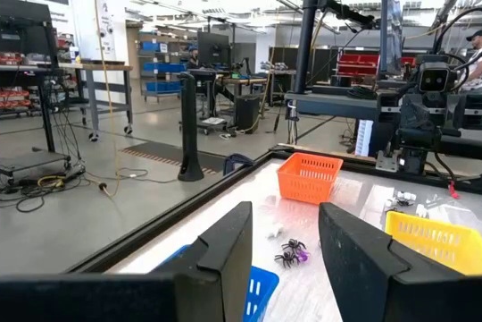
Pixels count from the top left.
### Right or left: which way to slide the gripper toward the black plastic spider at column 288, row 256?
Right, judging by the image.

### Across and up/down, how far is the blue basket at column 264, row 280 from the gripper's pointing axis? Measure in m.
The sideways and vertical offset from the gripper's axis to the blue basket at column 264, row 280 is 0.007 m to the left and 0.145 m down.

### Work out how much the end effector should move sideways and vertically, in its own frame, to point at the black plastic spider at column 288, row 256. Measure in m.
Go 0.028 m to the right and 0.198 m down.

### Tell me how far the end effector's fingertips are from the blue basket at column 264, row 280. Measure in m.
0.193 m.

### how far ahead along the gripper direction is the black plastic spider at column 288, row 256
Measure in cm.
Close to 23.2 cm.

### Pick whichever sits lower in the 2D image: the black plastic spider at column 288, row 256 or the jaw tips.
In the 2D image, the black plastic spider at column 288, row 256 appears lower than the jaw tips.

